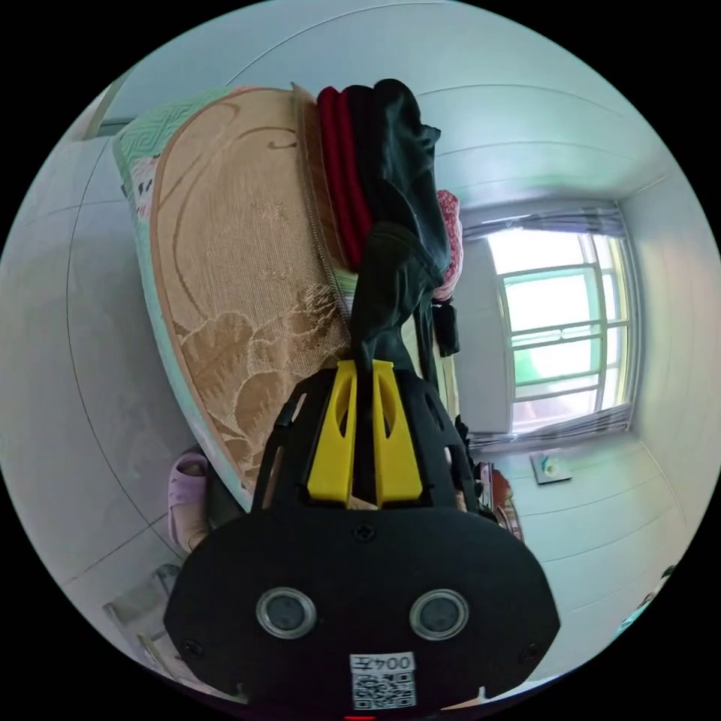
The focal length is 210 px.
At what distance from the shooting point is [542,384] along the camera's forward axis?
2.254 metres

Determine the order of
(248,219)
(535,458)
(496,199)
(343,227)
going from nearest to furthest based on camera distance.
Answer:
(248,219) → (343,227) → (496,199) → (535,458)

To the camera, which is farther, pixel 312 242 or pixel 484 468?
pixel 484 468

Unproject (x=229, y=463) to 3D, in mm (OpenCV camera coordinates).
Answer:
(-171, 121, 221)

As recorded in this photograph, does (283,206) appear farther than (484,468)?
No

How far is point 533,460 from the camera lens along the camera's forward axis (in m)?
2.199

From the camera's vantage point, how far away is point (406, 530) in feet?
0.150

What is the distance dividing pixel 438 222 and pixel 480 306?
2.611 metres

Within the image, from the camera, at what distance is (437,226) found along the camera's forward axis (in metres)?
0.270

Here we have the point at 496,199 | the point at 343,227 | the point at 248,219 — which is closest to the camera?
the point at 248,219

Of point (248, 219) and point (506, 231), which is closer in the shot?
point (248, 219)

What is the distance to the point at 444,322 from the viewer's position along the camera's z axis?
37.42 inches

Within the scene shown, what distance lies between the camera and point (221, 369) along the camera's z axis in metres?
0.184

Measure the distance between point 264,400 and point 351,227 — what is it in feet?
0.691

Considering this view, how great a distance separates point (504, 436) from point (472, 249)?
8.491ft

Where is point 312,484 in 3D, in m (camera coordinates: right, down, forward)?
(-0.017, 0.038, 0.062)

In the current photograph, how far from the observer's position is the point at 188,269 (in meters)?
0.153

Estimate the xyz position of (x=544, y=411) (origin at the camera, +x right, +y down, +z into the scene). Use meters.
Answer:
(2.529, 0.607, 2.296)

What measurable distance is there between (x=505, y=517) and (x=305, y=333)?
268.1 cm

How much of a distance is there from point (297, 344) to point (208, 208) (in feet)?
0.573

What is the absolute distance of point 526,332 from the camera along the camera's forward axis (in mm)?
2234

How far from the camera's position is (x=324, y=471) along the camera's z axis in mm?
66

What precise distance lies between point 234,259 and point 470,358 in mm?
2860
